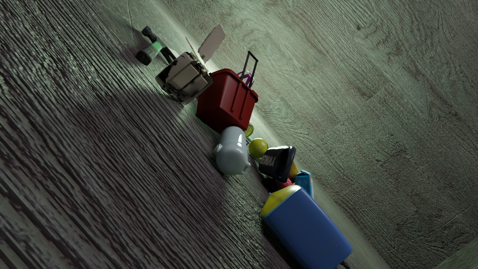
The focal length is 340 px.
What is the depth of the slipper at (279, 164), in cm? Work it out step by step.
Edge pixels: (291, 146), (279, 181)
True size across the line of sight ≈ 11.5 cm
Size in pixels = √((291 − 279)² + (181 − 146)²) = 37 px
Distance = focal length × true size ÷ size in pixels = 340 × 11.5 ÷ 37 = 105.7 cm
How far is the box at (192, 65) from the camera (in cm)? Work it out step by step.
Edge pixels: (161, 88), (225, 35)
True size across the line of sight ≈ 18.8 cm
Size in pixels = √((225 − 161)² + (88 − 35)²) = 83 px
Distance = focal length × true size ÷ size in pixels = 340 × 18.8 ÷ 83 = 77.0 cm
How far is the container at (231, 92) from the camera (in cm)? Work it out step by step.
Edge pixels: (250, 51), (218, 133)
True size across the line of sight ≈ 23.2 cm
Size in pixels = √((250 − 218)² + (133 − 51)²) = 88 px
Distance = focal length × true size ÷ size in pixels = 340 × 23.2 ÷ 88 = 89.6 cm
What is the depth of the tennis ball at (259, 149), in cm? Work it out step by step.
Edge pixels: (258, 138), (258, 158)
True size across the line of sight ≈ 6.7 cm
Size in pixels = 158 − 138 = 20 px
Distance = focal length × true size ÷ size in pixels = 340 × 6.7 ÷ 20 = 113.9 cm
